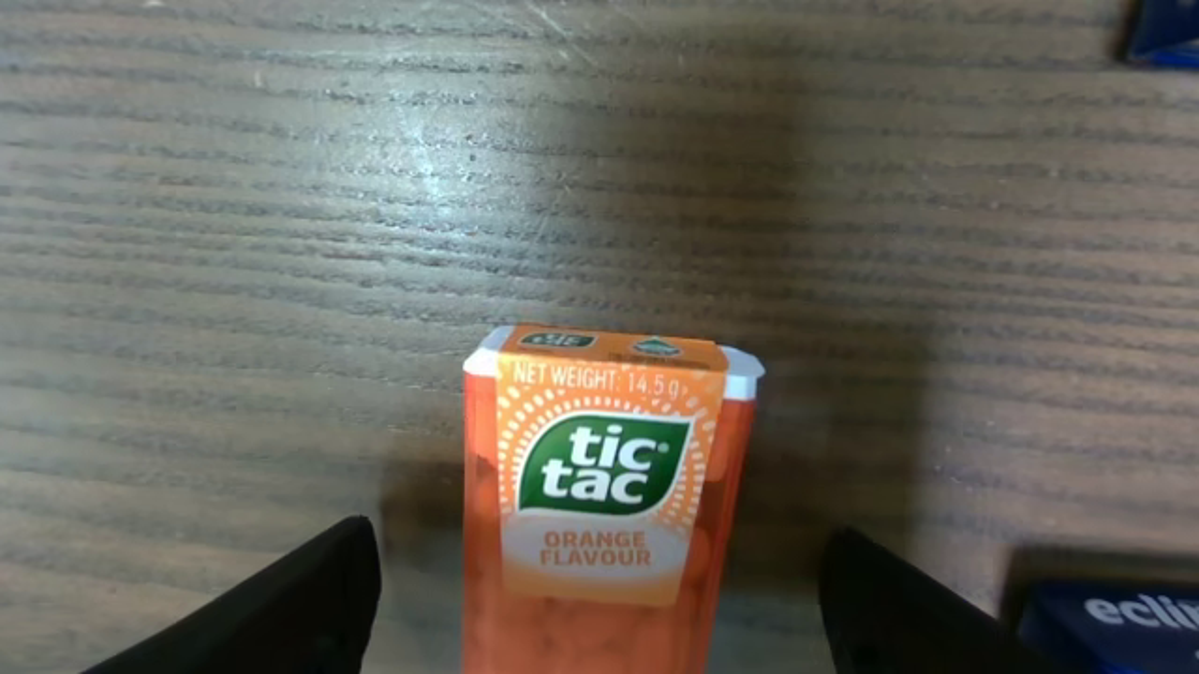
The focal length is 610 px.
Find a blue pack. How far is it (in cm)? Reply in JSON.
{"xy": [1110, 628], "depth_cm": 8.6}
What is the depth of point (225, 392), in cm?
9.6
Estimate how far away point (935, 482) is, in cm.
9.7
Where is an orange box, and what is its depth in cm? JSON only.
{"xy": [609, 414], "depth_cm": 7.8}
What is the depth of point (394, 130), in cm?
8.6
